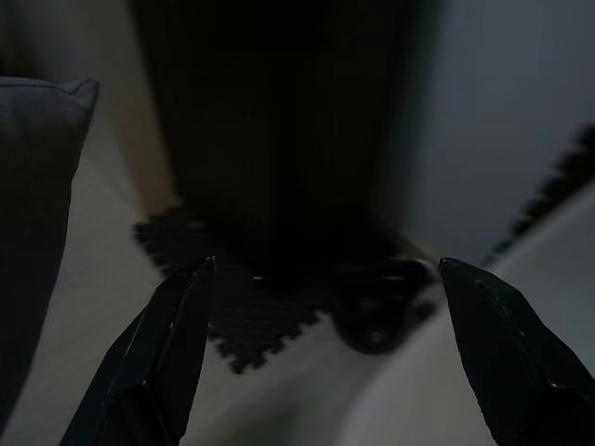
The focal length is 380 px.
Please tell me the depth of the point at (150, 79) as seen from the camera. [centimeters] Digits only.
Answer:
86.2
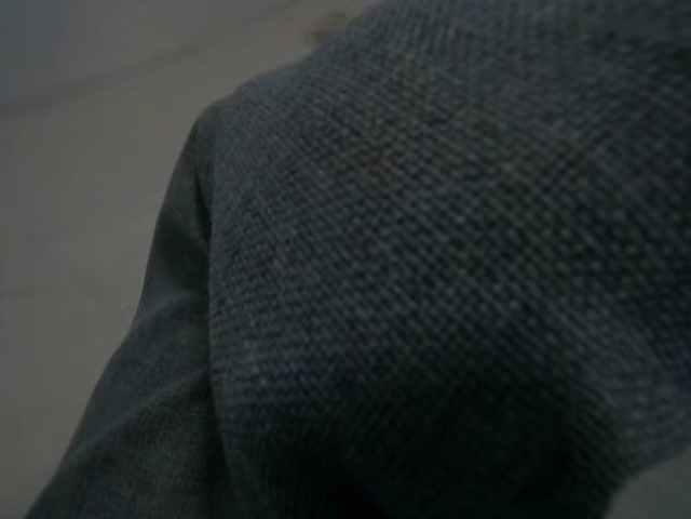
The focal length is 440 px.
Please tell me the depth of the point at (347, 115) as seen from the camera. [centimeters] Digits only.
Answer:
5.6
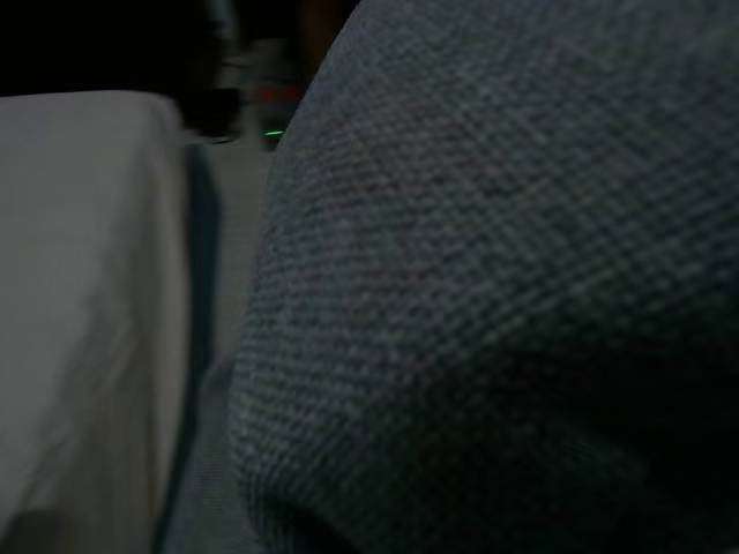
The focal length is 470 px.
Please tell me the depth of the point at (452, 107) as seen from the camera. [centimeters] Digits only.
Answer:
5.8
